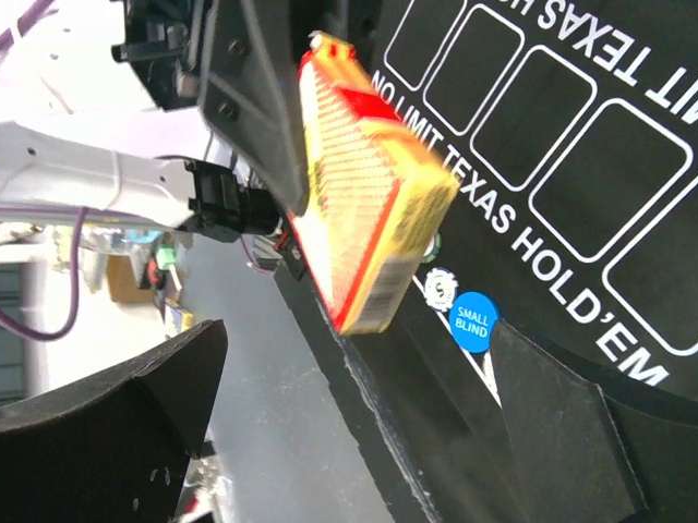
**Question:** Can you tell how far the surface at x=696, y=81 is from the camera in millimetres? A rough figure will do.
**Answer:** 268 mm

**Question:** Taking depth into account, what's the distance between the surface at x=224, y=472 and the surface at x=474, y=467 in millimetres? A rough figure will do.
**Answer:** 559 mm

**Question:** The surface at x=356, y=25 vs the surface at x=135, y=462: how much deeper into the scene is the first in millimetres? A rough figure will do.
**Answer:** 110 mm

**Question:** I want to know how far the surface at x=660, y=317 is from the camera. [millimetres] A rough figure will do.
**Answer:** 281 mm

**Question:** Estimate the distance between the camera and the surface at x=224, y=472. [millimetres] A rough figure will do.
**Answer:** 808 mm

